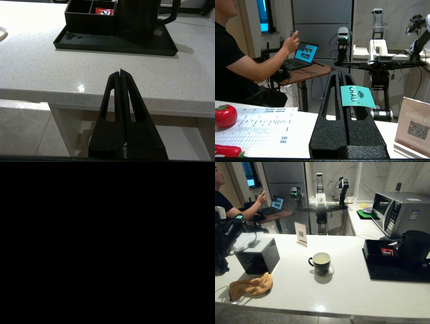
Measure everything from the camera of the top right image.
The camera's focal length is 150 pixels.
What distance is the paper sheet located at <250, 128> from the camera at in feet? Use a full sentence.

The paper sheet located at <250, 128> appears at a camera distance of 1.7 feet.

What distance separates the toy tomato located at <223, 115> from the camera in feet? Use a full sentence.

The distance from the camera to the toy tomato located at <223, 115> is 1.6 feet.

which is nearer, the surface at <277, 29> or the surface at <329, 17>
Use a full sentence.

Comparing the surface at <277, 29> with the surface at <329, 17>, the nearer to the camera is the surface at <329, 17>.

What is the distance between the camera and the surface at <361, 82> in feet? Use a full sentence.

From the lens, the surface at <361, 82> is about 5.8 feet away.

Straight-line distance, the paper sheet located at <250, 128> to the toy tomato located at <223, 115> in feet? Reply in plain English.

Straight-line distance, the paper sheet located at <250, 128> to the toy tomato located at <223, 115>: 0.3 feet.

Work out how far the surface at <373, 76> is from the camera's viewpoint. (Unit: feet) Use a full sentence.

The camera sees the surface at <373, 76> at a depth of 4.1 feet.

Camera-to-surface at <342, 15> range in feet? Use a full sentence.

The camera's distance to the surface at <342, 15> comes out to 4.8 feet.

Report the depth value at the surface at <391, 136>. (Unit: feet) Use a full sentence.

From the lens, the surface at <391, 136> is about 1.5 feet away.

